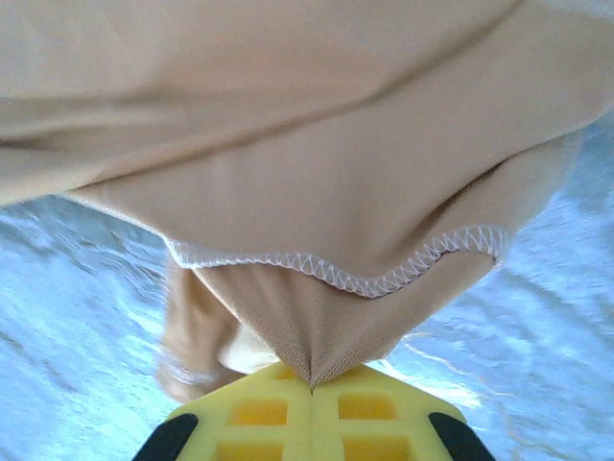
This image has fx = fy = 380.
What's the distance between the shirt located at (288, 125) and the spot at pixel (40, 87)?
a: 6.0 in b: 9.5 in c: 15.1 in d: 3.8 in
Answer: a
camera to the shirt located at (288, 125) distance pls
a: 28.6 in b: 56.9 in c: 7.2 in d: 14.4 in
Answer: c
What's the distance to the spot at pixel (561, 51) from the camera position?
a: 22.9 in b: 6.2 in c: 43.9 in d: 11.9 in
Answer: b
